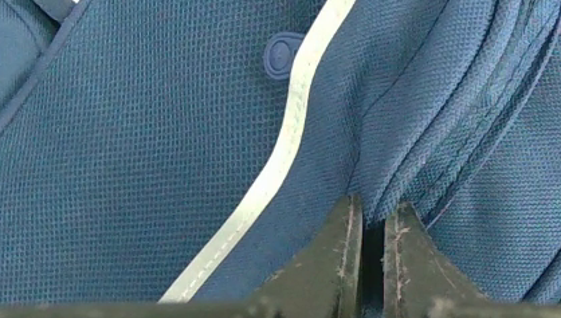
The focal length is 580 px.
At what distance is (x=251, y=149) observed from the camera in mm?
172

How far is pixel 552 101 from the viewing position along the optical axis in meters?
0.130

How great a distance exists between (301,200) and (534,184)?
0.061 meters

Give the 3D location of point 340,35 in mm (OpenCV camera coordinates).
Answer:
(15, -31, 146)

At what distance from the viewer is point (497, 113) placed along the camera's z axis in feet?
0.420

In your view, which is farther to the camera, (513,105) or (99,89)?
(99,89)

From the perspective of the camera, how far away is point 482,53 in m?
0.120

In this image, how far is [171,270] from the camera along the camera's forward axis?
0.618 ft

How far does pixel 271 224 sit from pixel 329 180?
0.022m

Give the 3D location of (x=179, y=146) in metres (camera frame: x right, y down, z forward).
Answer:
(-0.030, -0.004, 0.186)

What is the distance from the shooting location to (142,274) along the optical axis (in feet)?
0.622

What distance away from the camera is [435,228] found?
0.138 meters

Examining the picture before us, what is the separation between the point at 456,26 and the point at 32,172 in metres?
0.141

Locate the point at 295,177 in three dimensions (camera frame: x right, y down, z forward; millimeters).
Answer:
(5, 5, 159)

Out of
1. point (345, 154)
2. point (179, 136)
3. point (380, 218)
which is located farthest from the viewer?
point (179, 136)

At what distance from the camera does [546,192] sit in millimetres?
131

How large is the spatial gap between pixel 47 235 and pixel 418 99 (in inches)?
5.08

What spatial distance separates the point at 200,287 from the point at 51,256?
1.97 inches

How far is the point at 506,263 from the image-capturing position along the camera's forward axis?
0.439 feet

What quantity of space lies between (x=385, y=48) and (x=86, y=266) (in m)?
0.116

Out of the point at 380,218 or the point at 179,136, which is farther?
the point at 179,136

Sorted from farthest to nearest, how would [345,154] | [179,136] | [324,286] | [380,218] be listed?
[179,136]
[345,154]
[380,218]
[324,286]
